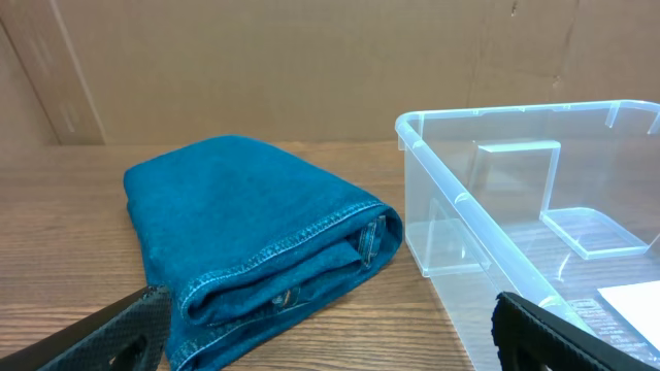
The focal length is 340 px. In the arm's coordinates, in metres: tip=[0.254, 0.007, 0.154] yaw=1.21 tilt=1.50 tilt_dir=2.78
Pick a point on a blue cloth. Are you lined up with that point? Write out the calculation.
Blue cloth: at (266, 236)
Going straight down, the gripper lands: below the image
Offset right in the image: about -0.055 m
Offset up in the image: about 0.159 m
Image right, in the arm's axes = (cos(yaw), sin(yaw)) = (cos(1.21), sin(1.21)) = (0.353, 0.936)
Image up, in the arm's axes = (-sin(yaw), cos(yaw)) = (-0.936, 0.353)
Move = offset right * image right + offset up * image up = -0.055 * (0.353, 0.936) + 0.159 * (-0.936, 0.353) = (-0.168, 0.005) m
New position = tip + move = (0.254, 0.007) + (-0.168, 0.005) = (0.086, 0.012) m
Distance to move = sqrt((-0.168)^2 + 0.005^2) = 0.168 m
Lined up (within 0.02 m)? 0.168 >= 0.02, so no
